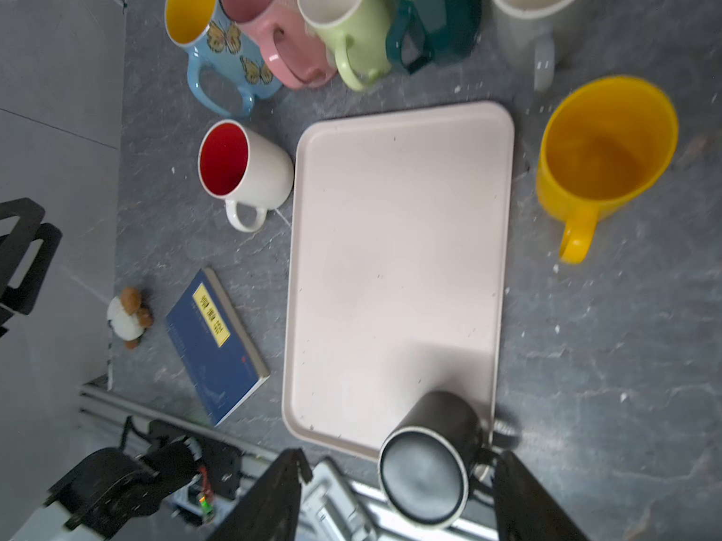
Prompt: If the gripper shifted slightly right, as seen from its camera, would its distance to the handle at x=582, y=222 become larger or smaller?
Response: Smaller

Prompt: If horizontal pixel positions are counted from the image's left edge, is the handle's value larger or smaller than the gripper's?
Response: Larger

